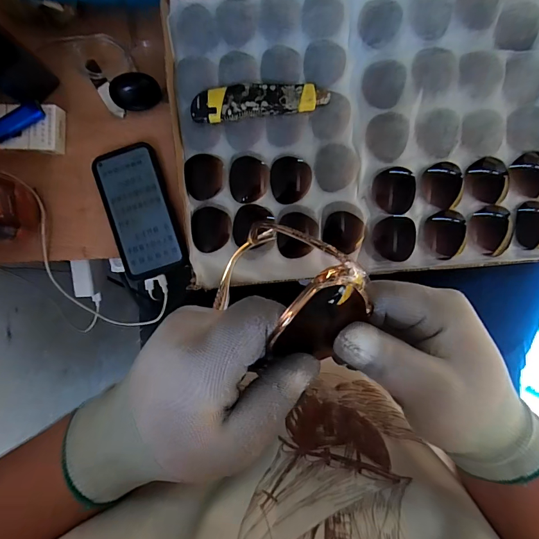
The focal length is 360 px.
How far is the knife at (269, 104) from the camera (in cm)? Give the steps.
Opposite edges: (190, 109), (330, 91)
Physical span parallel to the image plane ≈ 16.5 cm
Apparent span = √((330 − 190)² + (109 − 91)²) = 141 px
Distance from the camera = focal length × physical span / apparent span = 360 × 16.5 / 141 = 42.1 cm
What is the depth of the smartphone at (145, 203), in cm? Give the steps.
Opposite edges: (119, 148), (161, 274)
Physical span parallel to the image plane ≈ 17.1 cm
Apparent span = √((161 − 119)² + (274 − 148)²) = 133 px
Distance from the camera = focal length × physical span / apparent span = 360 × 17.1 / 133 = 46.3 cm
